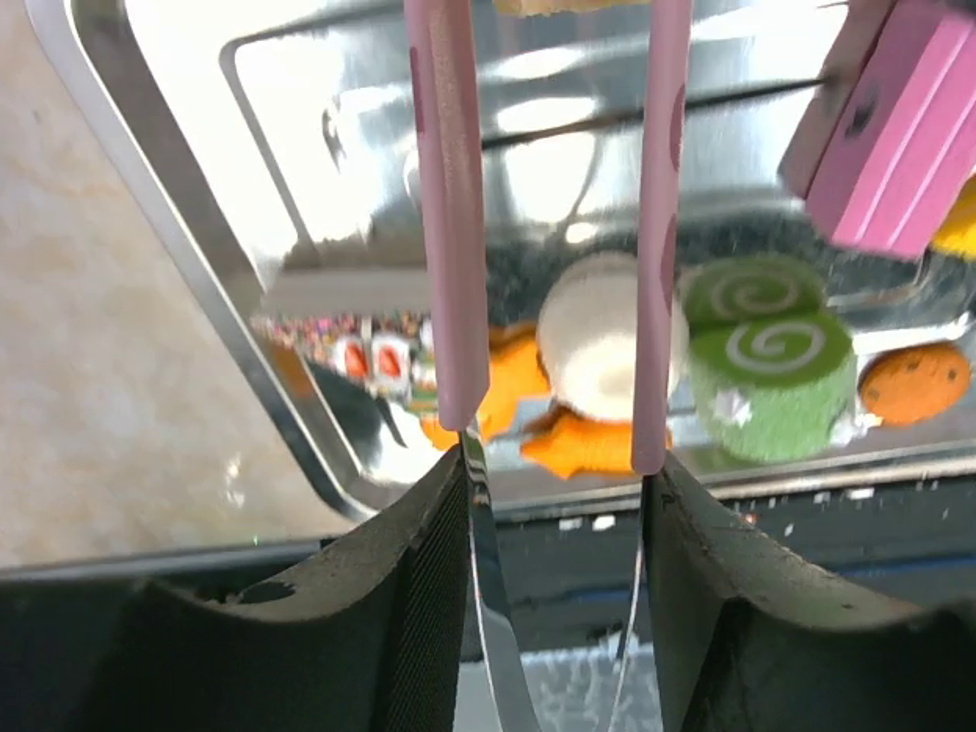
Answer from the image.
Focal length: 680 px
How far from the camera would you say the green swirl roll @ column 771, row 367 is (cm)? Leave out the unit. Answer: 23.8
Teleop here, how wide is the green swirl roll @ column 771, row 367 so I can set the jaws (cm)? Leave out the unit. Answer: 5.6
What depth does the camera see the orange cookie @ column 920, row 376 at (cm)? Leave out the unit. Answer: 27.2
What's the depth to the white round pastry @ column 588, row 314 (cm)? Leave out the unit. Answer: 23.8
